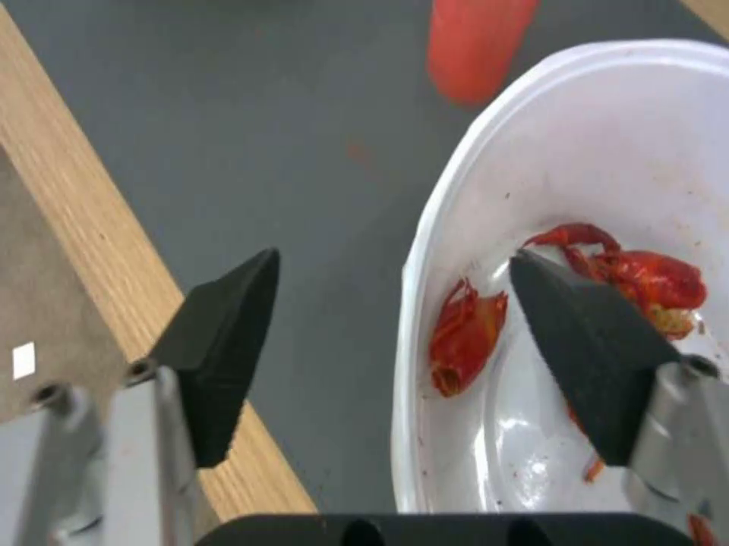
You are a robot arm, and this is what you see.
Tell me how far into the scene the spot at (536, 243) sits, measured from the camera. Use centimetres. Roughly is fine. 22 centimetres.
which one is more distant the spot at (348, 323) or the spot at (669, 356) The spot at (348, 323).
how far between the spot at (198, 376) and the spot at (625, 127)
Use centimetres. Roughly is fine. 20 centimetres.
Length of the straight line joining the spot at (536, 243) and the spot at (348, 323), in centimetres? Roughly is fine. 12 centimetres.
which is deeper the spot at (625, 127) or the spot at (198, 376) The spot at (625, 127).
How far off is the spot at (598, 97) from whoever took this picture, in centimetres? Roughly is fine. 16 centimetres.
Say the depth of the spot at (323, 367). Use centimetres. Roughly is fine. 20 centimetres.
distance the spot at (323, 367) and the spot at (598, 97)
Use centimetres. Roughly is fine. 16 centimetres.
